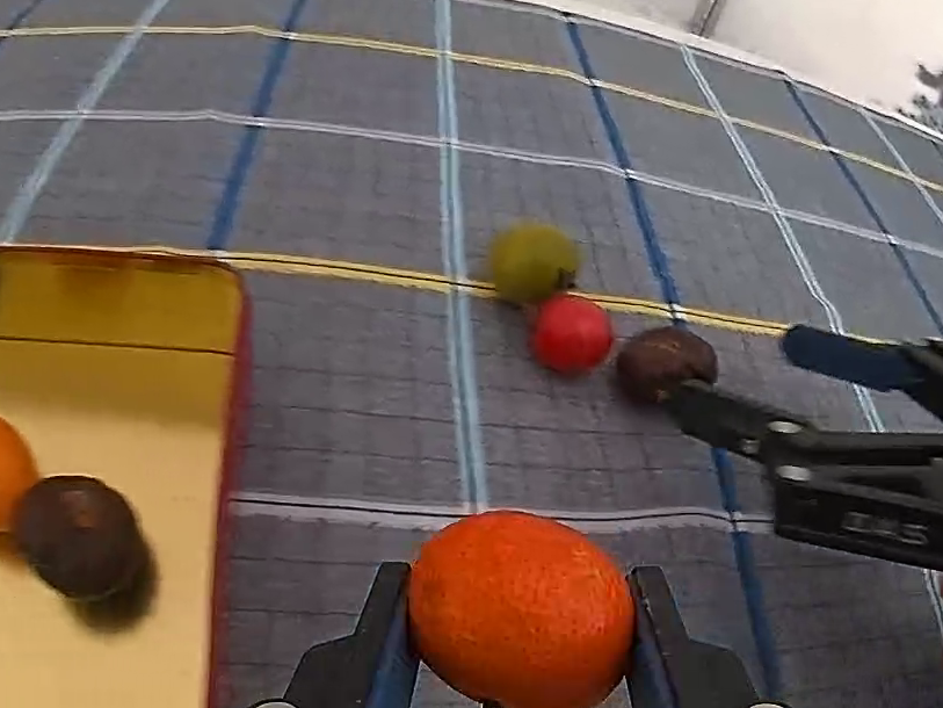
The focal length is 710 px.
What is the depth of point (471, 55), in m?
0.433
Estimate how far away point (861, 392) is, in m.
0.332
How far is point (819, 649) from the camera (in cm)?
23.7
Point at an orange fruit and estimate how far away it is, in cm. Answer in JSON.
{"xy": [523, 615], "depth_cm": 10.0}
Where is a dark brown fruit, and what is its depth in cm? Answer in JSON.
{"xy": [79, 536], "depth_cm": 16.6}
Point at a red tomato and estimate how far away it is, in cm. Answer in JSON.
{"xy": [568, 342], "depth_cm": 26.8}
